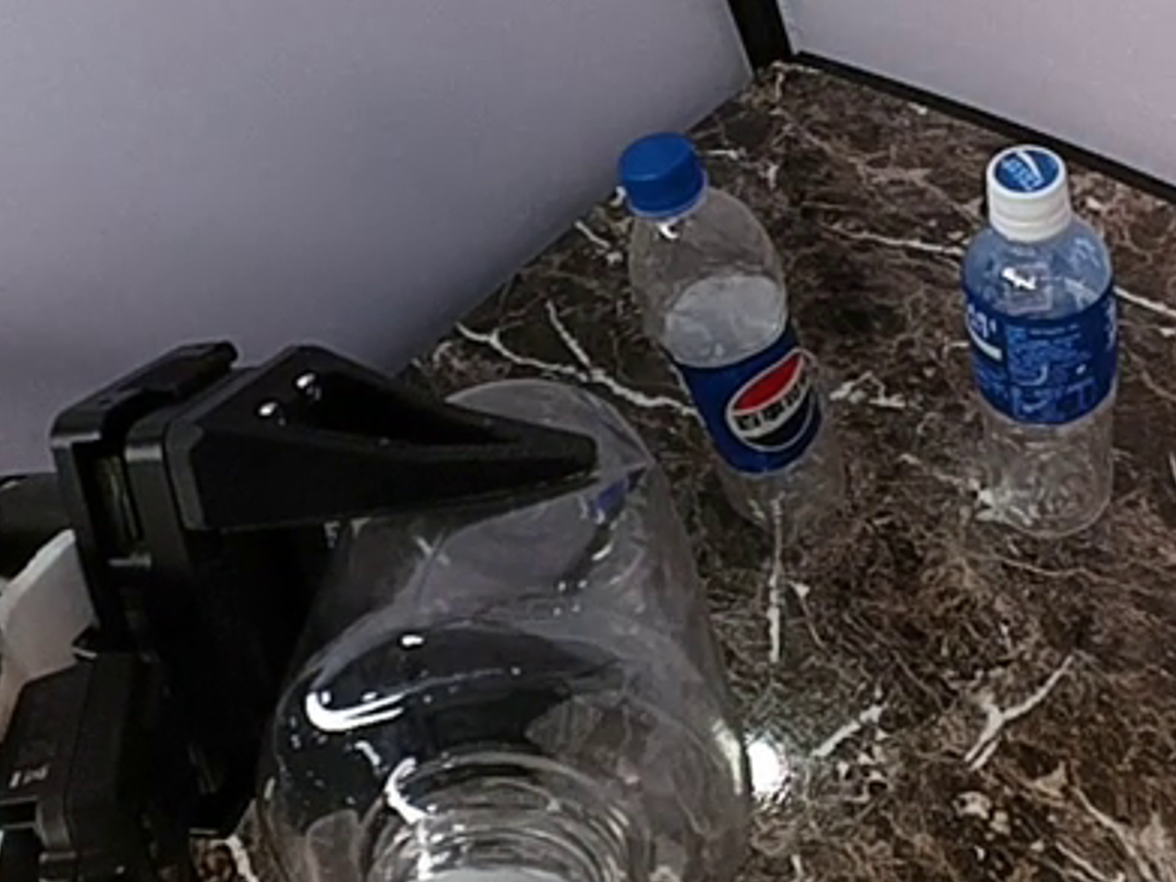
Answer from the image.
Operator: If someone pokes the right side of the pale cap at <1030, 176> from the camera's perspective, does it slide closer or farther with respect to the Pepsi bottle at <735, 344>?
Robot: closer
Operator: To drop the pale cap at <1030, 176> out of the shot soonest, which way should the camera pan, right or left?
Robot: left
